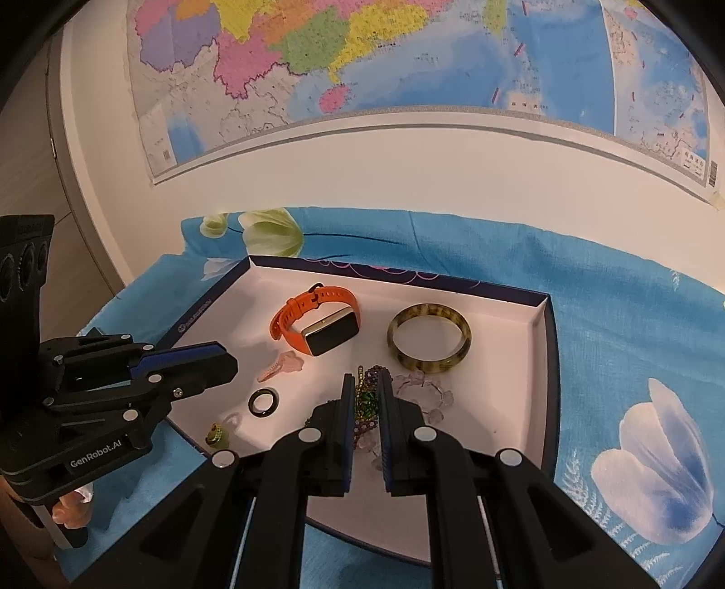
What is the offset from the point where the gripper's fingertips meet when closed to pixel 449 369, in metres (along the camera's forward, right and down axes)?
(0.050, 0.056, 0.001)

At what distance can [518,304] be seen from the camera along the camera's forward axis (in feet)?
0.625

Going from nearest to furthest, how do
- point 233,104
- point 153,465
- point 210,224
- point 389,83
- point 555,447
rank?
point 555,447 → point 153,465 → point 389,83 → point 233,104 → point 210,224

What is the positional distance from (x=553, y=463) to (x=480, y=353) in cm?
10.0

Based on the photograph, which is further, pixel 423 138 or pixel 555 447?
pixel 423 138

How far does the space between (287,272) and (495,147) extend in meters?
0.239

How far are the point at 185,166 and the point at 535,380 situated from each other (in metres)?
0.582

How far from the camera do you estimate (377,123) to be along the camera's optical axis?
0.757 ft

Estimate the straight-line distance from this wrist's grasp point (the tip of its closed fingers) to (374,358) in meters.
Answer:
0.067

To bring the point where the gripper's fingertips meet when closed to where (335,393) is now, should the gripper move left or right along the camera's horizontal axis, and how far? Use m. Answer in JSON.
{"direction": "left", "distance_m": 0.020}

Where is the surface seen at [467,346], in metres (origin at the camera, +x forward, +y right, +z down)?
(0.182, 0.071, 0.023)

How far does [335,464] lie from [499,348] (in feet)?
0.511

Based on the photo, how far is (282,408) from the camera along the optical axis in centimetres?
17.6

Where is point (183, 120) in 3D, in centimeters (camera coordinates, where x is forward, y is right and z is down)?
(30.5, -30.0, -32.2)

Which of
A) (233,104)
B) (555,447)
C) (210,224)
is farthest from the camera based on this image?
(210,224)

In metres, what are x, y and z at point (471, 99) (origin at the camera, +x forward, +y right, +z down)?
(0.178, 0.094, -0.189)

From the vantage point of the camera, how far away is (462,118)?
194 mm

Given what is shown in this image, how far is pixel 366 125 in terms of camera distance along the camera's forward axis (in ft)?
0.773

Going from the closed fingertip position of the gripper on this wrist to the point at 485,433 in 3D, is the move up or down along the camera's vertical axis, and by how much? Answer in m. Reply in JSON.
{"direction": "down", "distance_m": 0.034}

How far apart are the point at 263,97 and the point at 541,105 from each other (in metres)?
0.302

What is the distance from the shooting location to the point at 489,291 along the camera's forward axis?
0.197 m

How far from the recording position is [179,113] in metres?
0.297

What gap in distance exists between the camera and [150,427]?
0.082 metres

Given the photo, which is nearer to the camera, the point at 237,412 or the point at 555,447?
the point at 555,447

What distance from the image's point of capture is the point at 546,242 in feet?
0.714

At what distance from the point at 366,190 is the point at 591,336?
0.268m

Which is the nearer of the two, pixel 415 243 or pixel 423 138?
pixel 423 138
